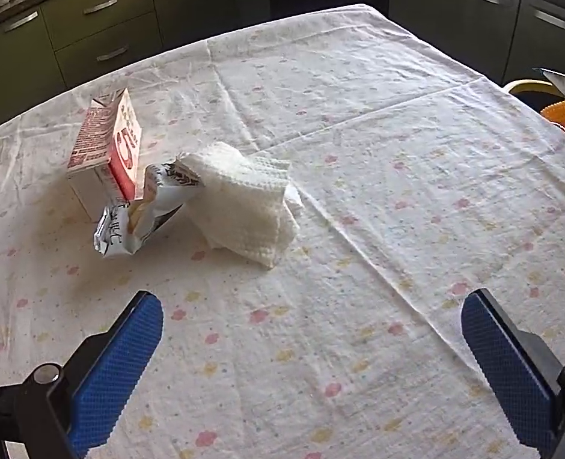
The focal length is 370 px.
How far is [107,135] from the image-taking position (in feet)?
0.825

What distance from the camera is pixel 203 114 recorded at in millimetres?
348

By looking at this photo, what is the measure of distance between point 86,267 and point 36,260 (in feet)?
0.176

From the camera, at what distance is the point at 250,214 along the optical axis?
0.739 ft

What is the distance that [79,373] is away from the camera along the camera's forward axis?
7.3 cm

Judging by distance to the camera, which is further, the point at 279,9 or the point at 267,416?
the point at 279,9

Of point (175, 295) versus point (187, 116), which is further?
point (187, 116)

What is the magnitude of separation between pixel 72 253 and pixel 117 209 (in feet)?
0.242

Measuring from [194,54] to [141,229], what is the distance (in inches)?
11.26

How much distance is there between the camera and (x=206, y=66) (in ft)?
1.345

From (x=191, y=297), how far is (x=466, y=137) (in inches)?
10.46

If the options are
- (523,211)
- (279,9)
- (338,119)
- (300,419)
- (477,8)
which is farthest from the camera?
(279,9)

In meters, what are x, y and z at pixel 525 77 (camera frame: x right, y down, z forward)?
(0.597, -0.364, 0.714)

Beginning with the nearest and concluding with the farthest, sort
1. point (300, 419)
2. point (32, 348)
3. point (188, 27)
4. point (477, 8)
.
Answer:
1. point (300, 419)
2. point (32, 348)
3. point (477, 8)
4. point (188, 27)

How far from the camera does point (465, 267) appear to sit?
8.43 inches

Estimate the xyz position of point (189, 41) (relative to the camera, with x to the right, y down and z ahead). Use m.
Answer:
(-0.426, -0.823, 1.456)

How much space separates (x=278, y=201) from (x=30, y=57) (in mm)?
1419

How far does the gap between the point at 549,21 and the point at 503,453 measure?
2.822 ft

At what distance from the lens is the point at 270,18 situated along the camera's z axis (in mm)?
1363

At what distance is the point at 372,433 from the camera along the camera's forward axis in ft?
0.521

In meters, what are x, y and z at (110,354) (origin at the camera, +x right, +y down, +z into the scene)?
(-0.044, 0.032, 0.084)

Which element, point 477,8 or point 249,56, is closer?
point 249,56

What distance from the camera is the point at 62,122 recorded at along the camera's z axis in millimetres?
354
